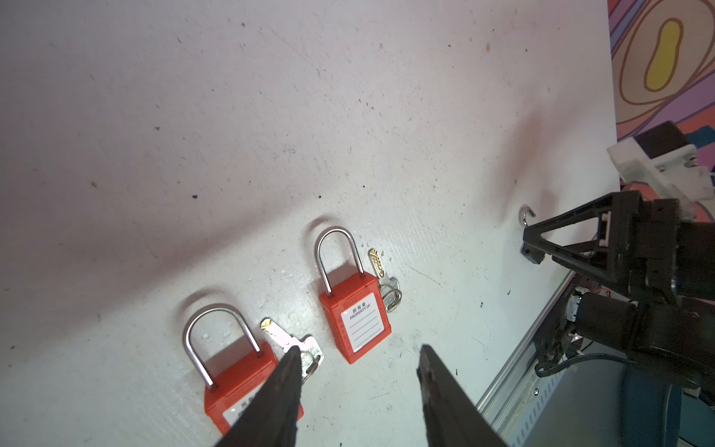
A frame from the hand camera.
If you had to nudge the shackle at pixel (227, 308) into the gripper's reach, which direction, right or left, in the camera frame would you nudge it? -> Right
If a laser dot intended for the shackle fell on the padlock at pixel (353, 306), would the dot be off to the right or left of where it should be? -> Right
